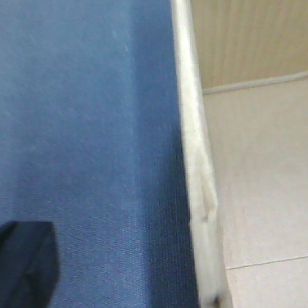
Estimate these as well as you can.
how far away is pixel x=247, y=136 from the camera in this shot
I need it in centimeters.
32.9

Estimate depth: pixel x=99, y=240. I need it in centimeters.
32.7

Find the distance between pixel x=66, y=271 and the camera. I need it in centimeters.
32.0

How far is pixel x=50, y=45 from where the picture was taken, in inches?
15.3

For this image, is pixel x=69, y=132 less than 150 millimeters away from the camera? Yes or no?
No

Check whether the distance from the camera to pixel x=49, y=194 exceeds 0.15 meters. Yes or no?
Yes

